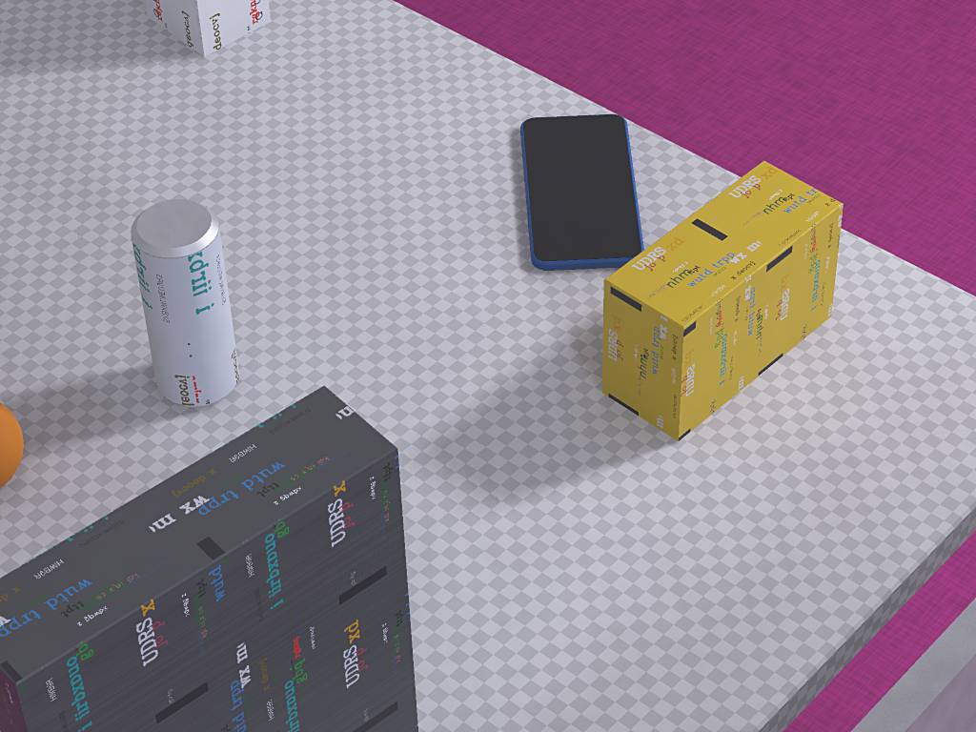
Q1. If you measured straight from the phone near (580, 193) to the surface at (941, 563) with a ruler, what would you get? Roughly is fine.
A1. Around 38 cm.

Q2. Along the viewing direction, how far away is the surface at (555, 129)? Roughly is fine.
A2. Around 168 cm.

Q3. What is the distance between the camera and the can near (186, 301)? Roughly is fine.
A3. Around 143 cm.

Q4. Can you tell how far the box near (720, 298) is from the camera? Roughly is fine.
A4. Around 142 cm.

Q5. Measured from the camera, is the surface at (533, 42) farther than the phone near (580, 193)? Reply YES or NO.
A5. YES.

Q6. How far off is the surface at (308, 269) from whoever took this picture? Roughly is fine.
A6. Around 159 cm.

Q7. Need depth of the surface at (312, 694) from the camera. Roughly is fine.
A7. Around 114 cm.

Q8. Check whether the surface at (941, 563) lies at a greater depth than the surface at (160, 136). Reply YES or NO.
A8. NO.

